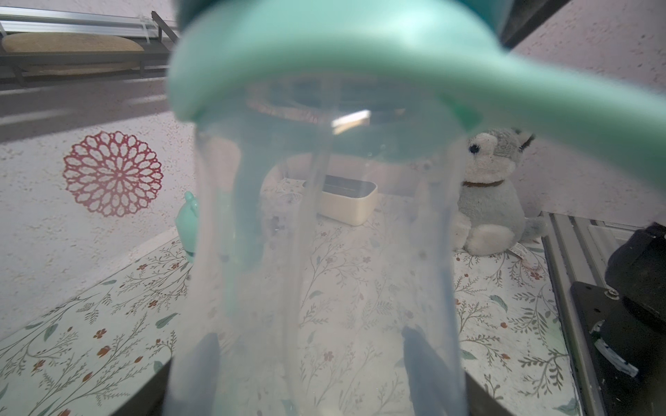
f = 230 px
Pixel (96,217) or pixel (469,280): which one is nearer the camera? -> pixel (469,280)
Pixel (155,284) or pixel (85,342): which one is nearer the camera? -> pixel (85,342)
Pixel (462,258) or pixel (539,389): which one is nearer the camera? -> pixel (539,389)
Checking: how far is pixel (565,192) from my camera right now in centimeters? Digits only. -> 46.6
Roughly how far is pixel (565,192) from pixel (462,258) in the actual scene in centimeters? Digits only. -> 27.3
